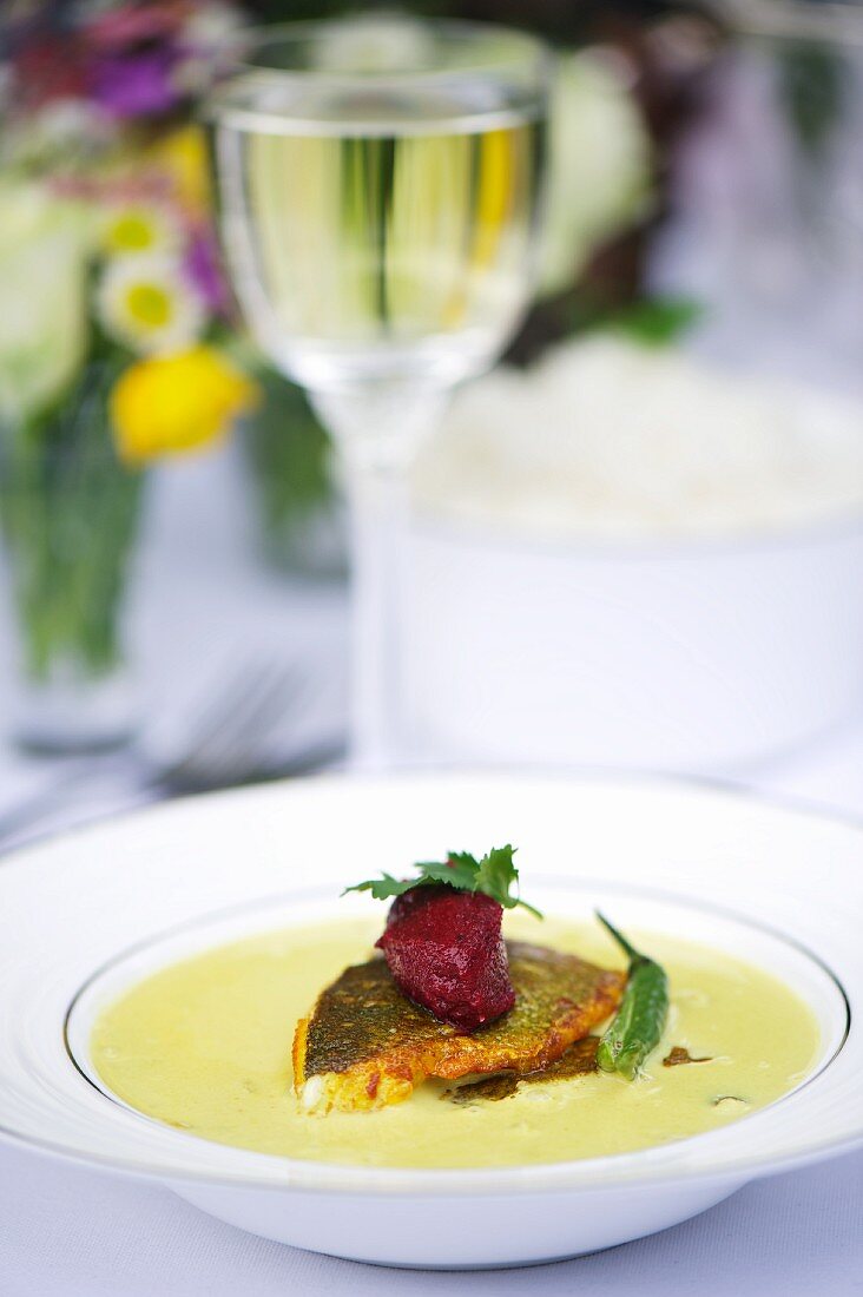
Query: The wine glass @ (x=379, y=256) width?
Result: Probably around 8.4 cm.
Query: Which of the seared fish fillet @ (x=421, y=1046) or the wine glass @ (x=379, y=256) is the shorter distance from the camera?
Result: Pretty sure it's the seared fish fillet.
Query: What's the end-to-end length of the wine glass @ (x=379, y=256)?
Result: It measures roughly 20.8 cm.
